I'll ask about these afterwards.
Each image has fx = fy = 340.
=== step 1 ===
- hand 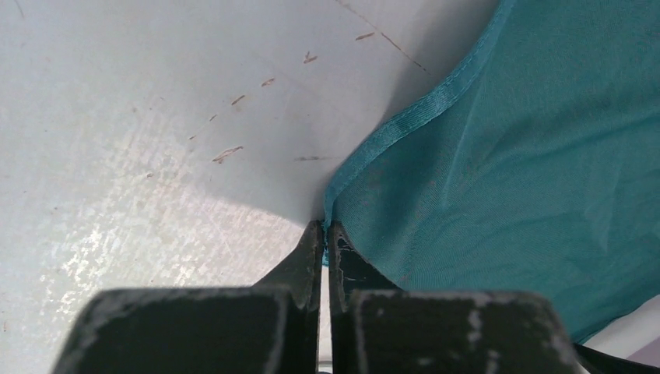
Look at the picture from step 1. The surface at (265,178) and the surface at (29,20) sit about 7.8cm from each other.
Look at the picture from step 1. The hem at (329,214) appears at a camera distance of 15.1cm.
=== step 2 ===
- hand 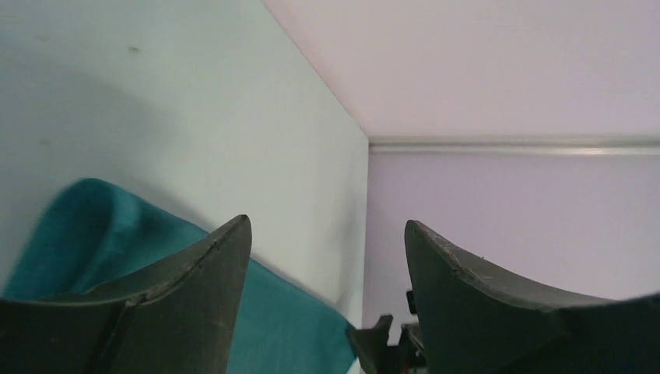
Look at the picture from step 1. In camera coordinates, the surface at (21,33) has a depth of 8.2cm.
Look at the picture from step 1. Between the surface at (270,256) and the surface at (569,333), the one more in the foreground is the surface at (270,256).
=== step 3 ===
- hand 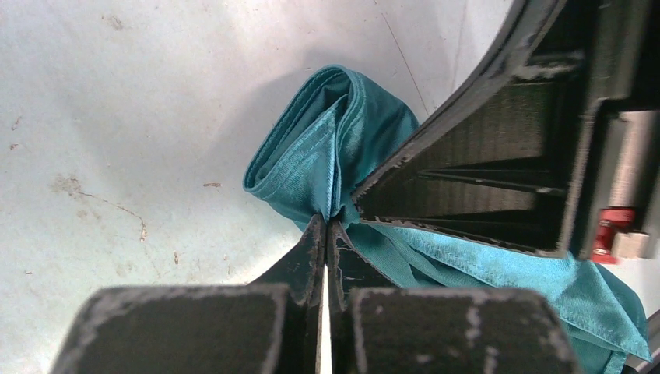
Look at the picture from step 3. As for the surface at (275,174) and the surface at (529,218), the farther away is the surface at (275,174).
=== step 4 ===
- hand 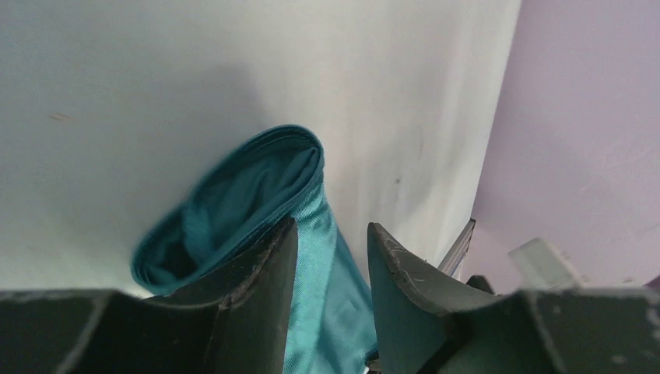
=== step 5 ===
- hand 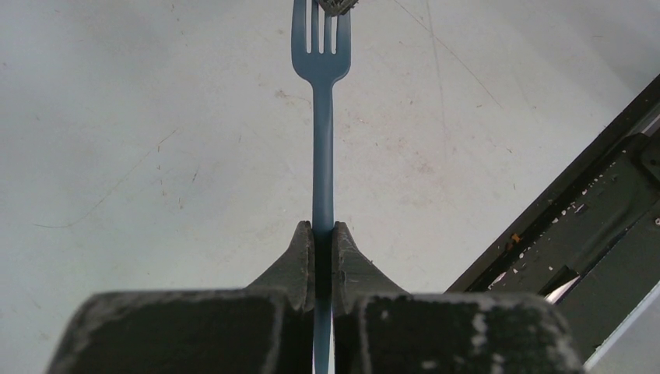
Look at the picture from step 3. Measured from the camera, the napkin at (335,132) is 14.0cm away.
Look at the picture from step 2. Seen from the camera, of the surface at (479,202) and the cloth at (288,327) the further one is the surface at (479,202).
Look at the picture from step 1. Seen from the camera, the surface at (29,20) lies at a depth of 8.1cm.
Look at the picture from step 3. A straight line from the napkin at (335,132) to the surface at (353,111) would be 1.3cm long.
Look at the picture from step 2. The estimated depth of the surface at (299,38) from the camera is 30.5cm.
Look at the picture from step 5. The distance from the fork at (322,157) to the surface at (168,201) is 26.7cm.
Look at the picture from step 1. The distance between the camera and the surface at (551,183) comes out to 19.5cm.
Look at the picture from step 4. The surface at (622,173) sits 52.8cm from the camera.
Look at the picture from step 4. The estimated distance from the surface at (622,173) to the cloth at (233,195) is 63.8cm.
